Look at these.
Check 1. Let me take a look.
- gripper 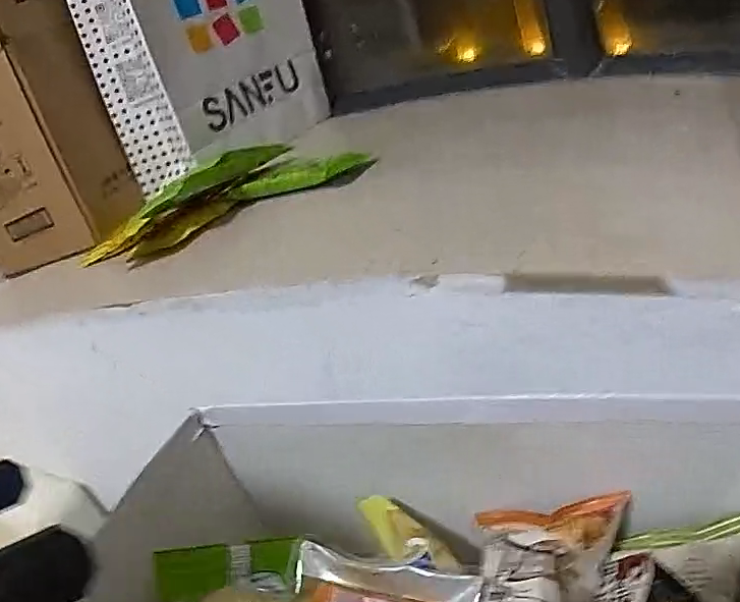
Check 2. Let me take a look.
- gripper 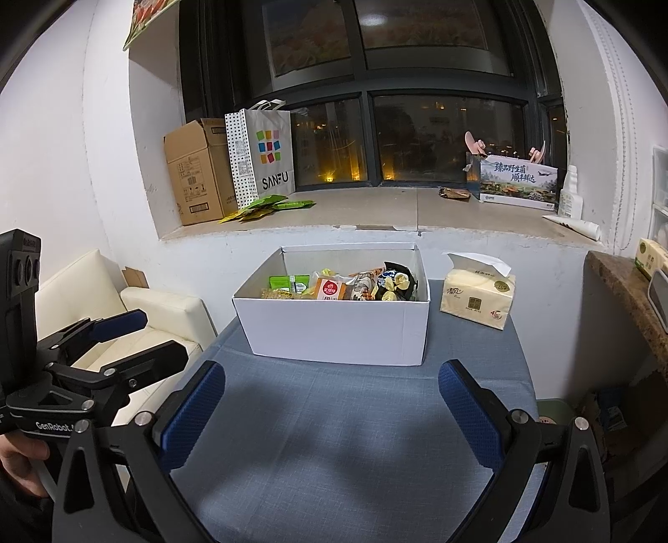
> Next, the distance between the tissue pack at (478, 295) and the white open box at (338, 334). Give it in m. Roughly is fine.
That's roughly 0.25 metres.
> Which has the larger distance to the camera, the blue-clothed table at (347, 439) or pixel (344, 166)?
Pixel (344, 166) lies farther out.
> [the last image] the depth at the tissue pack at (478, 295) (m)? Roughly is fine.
Roughly 0.39 metres.
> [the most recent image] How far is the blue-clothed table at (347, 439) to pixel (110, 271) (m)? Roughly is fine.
Just about 1.46 metres.
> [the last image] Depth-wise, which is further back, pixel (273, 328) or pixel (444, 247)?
Pixel (444, 247) is deeper.
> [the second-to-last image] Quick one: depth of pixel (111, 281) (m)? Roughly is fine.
Somewhere near 0.56 metres.
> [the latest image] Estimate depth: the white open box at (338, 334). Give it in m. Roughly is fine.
About 0.36 metres from the camera.
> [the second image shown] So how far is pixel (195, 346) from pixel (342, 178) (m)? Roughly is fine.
Looks like 0.94 metres.
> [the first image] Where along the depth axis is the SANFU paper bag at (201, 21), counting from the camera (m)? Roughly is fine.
Depth: 0.71 metres.
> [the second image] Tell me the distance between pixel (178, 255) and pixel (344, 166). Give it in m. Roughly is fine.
Just about 0.78 metres.
